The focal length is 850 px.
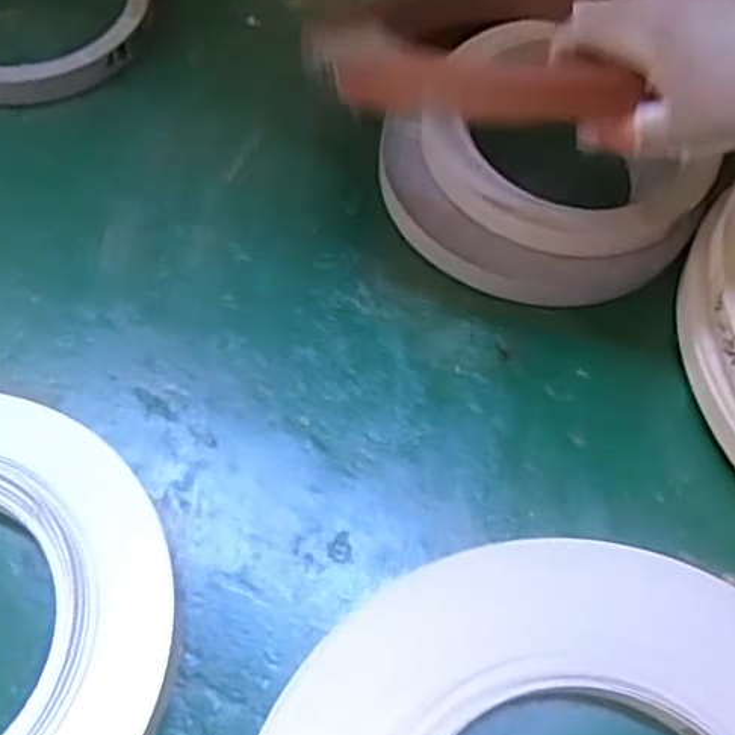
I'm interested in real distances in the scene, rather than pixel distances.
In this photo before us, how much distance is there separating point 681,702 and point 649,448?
15.7cm

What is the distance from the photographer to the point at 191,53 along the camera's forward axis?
69.4 centimetres

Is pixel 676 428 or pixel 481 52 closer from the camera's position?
pixel 676 428

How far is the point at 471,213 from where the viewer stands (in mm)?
586

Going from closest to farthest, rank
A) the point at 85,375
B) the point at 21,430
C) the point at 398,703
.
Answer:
the point at 398,703
the point at 21,430
the point at 85,375

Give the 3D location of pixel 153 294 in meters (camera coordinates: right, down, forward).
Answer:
(-0.148, -0.050, 0.590)

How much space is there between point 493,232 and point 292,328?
0.153m

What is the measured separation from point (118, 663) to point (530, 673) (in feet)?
0.720

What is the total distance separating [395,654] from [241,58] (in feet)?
1.615

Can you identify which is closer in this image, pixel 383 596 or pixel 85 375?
pixel 383 596

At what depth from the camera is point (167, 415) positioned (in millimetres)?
543

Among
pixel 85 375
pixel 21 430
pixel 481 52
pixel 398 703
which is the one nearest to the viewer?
pixel 398 703

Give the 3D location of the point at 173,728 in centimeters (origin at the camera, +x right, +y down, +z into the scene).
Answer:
(-10.3, 19.1, 44.6)

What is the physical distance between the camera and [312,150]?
65.1cm

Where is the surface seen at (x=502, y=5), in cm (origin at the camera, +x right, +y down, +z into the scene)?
(10.7, -28.5, 67.5)

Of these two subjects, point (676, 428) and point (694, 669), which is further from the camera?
point (676, 428)

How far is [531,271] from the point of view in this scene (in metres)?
0.585

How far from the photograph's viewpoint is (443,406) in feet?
1.791

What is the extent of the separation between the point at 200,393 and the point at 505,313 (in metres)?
0.212

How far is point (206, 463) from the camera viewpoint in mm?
527

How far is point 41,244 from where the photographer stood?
2.000 feet

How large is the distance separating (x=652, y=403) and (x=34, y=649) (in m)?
0.401

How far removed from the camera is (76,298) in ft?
1.928
